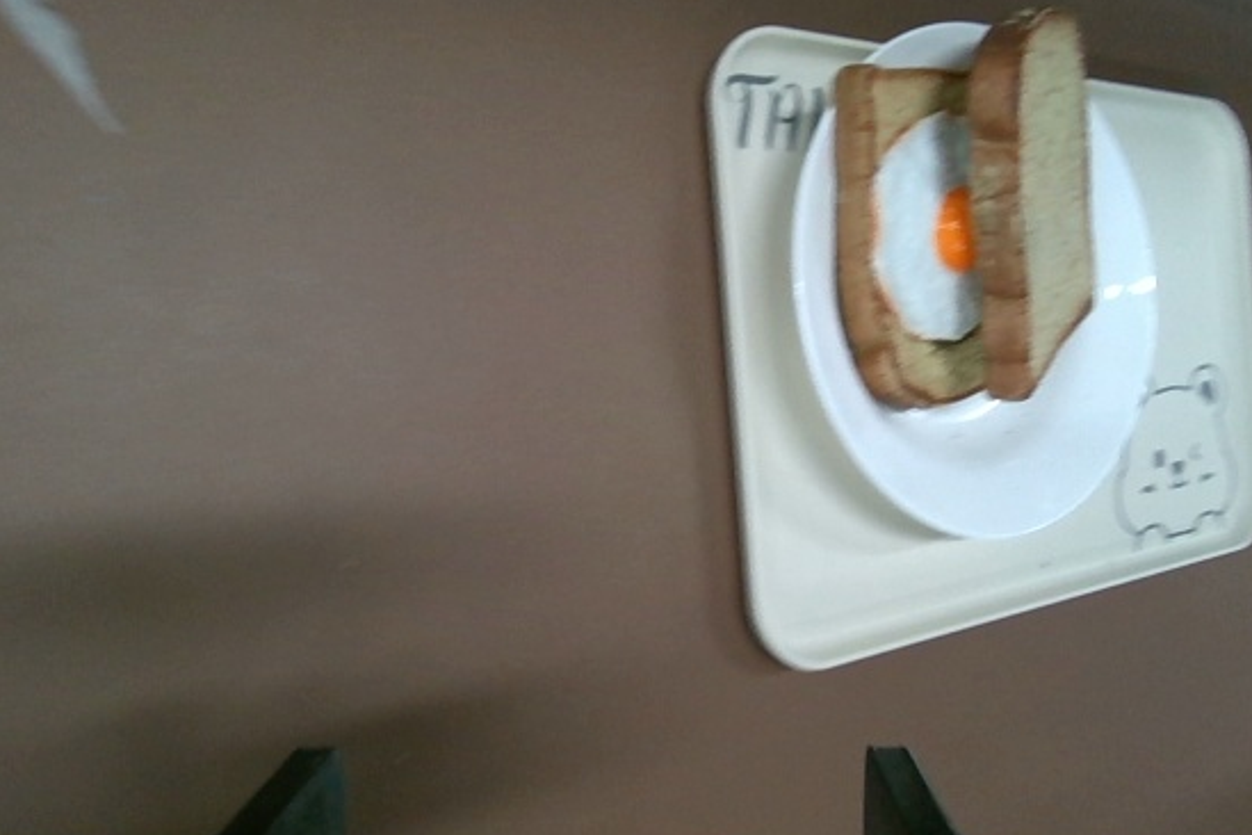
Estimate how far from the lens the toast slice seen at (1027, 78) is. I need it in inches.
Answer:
12.6 inches
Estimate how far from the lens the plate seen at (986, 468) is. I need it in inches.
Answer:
16.6 inches
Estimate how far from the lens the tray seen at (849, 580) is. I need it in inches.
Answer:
15.2 inches
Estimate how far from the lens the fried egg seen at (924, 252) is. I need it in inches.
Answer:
13.8 inches
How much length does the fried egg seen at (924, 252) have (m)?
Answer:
0.086 metres
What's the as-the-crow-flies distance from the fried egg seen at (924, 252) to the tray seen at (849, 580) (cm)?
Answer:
14.3 centimetres
